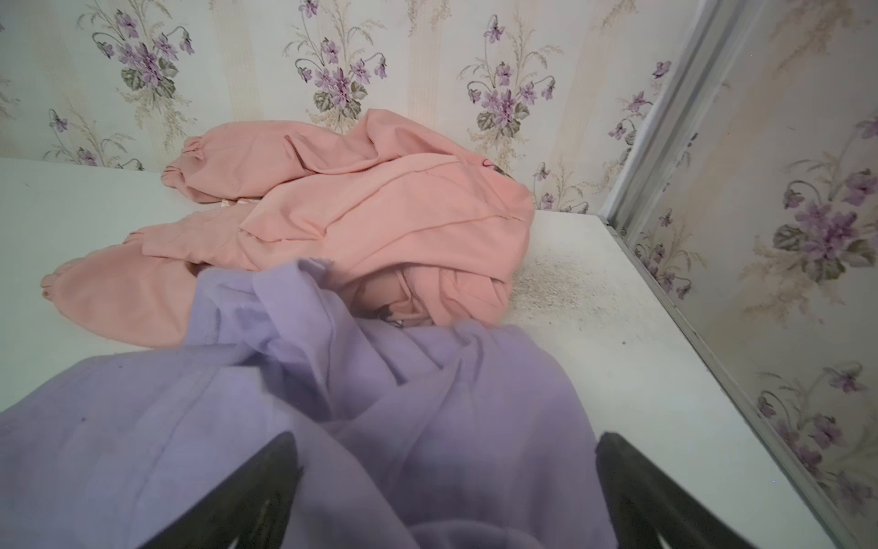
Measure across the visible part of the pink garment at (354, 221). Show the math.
Real size ~ 38.4 cm
Edges: (128, 237), (533, 210)
Size in pixels = sqrt((533 - 128)**2 + (237 - 210)**2) = 406 px
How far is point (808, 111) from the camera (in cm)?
27.8
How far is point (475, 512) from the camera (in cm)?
12.2
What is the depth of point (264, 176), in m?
0.336
